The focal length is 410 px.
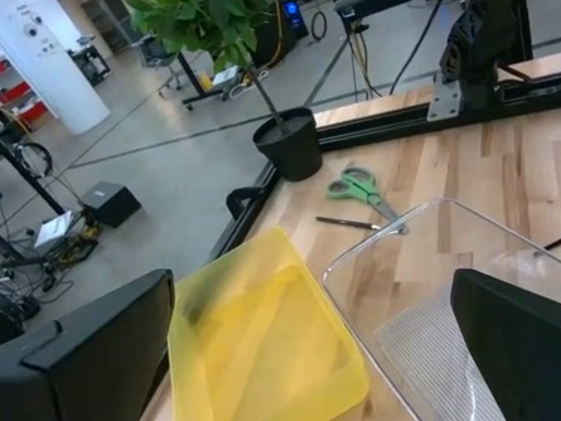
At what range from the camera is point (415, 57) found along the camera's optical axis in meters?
3.074

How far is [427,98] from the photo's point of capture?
769mm

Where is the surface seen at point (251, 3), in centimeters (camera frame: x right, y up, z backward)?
(-4.0, 28.4, -55.8)

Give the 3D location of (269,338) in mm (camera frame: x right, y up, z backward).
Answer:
(-14, -158, -504)

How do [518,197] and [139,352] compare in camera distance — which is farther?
[518,197]

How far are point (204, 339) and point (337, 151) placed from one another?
428mm

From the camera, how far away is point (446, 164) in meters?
0.614

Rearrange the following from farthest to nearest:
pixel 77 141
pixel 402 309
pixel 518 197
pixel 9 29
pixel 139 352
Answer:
pixel 77 141
pixel 9 29
pixel 518 197
pixel 402 309
pixel 139 352

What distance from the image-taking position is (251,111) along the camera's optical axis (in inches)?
155.86

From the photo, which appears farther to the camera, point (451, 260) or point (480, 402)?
point (451, 260)

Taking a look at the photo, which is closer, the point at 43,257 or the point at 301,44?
the point at 43,257

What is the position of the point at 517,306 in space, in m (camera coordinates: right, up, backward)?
(0.048, -0.020, -0.083)

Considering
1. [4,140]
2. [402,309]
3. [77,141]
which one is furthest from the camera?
[77,141]

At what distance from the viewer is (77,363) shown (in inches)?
2.53

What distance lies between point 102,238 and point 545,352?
3.525 meters

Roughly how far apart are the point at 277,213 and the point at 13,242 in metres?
3.782

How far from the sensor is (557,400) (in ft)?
0.240

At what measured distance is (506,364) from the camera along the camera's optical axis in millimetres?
86

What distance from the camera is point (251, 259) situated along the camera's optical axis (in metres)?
0.572

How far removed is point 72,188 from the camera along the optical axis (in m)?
4.144

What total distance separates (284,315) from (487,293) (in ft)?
1.472

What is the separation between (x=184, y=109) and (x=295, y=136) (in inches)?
182.25

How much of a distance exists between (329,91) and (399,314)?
10.645ft
